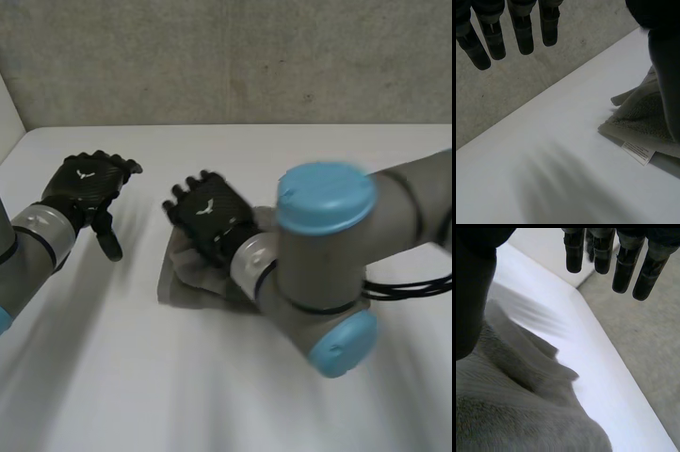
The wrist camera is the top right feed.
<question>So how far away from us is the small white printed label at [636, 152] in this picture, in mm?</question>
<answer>235 mm</answer>
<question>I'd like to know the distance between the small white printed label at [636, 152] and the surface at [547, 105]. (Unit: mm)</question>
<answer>332 mm</answer>
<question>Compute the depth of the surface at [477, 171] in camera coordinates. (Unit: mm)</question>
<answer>378 mm</answer>
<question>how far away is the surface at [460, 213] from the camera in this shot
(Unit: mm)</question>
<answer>283 mm</answer>
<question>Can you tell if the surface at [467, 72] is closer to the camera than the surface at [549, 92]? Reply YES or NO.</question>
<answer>YES</answer>
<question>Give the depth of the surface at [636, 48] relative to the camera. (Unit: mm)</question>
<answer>603 mm</answer>
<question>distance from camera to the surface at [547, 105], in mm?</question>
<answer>525 mm</answer>
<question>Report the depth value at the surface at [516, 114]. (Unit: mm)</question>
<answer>580 mm</answer>
